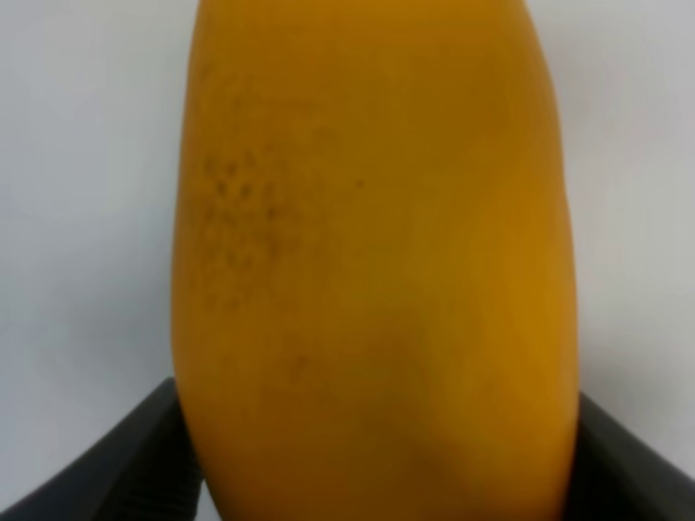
Can you tell me which is farther away, the surface at (134,468) or the surface at (654,65)? the surface at (654,65)
Depth reading at the surface at (641,238)? (in metres) A rough figure will do. approximately 0.16 m
Give me the depth of the surface at (109,201). (in metres) A rough figure will do. approximately 0.22 m
What's the z-distance of the surface at (101,23) from the camera? (in metres) A rough figure will do. approximately 0.21 m
